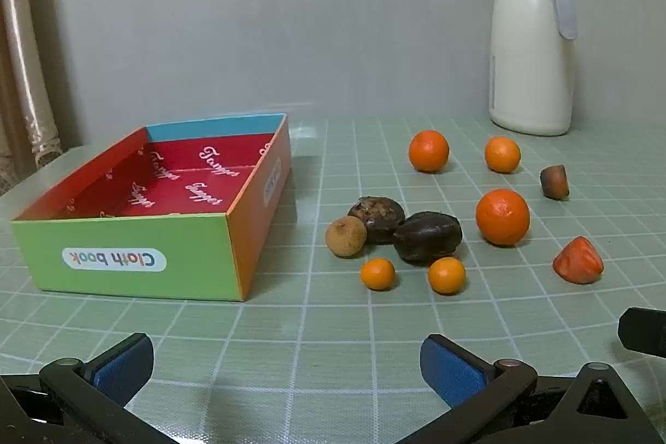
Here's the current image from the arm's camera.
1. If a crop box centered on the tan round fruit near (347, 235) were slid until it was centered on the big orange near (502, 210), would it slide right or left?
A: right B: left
A
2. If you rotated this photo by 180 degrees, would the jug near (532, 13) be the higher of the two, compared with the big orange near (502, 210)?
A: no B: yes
A
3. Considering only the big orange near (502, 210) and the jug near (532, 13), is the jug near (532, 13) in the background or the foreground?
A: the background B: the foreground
A
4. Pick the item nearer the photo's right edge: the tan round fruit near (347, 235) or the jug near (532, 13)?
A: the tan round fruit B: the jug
B
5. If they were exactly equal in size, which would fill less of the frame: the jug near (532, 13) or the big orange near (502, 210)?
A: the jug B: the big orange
A
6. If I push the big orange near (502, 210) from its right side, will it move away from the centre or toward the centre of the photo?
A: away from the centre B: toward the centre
B
